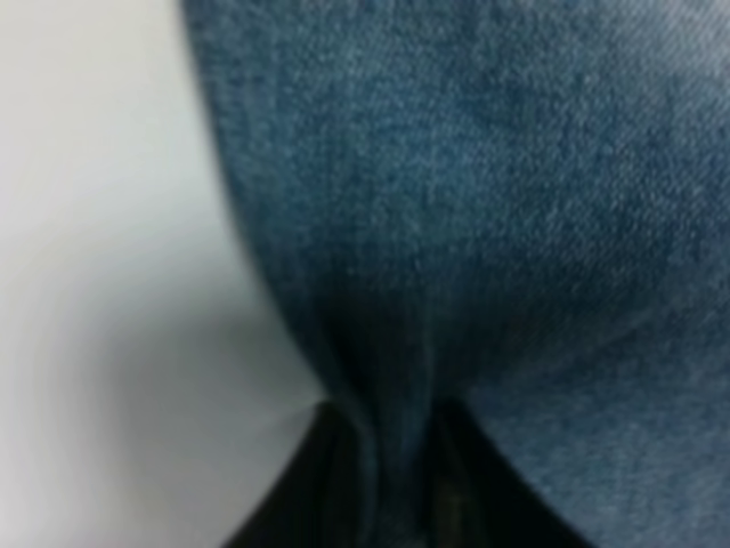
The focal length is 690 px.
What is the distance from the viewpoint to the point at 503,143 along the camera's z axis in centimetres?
9.4

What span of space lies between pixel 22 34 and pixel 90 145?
15mm

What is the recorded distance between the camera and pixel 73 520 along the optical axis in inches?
5.06

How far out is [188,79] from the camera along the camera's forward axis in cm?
9.0

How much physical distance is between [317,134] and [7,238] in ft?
0.16

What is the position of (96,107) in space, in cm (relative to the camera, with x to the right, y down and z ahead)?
(-3.6, -2.2, 9.2)

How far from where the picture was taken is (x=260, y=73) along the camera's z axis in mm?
91

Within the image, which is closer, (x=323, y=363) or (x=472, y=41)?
(x=472, y=41)

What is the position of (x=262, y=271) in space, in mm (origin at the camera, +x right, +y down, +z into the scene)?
(-16, -1, 104)

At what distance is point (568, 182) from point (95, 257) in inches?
2.70

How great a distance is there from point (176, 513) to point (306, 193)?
6.9 cm

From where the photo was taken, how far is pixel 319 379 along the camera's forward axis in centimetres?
11.3

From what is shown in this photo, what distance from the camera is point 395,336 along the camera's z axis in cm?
10.6

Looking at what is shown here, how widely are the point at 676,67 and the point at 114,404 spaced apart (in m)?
0.10

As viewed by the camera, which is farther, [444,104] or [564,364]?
[564,364]

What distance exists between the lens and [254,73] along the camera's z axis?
0.299ft

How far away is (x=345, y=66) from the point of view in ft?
0.30

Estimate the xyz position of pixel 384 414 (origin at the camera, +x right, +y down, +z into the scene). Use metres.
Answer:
(0.003, 0.022, 0.111)

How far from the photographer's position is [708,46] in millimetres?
89

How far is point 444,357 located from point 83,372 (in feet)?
0.19
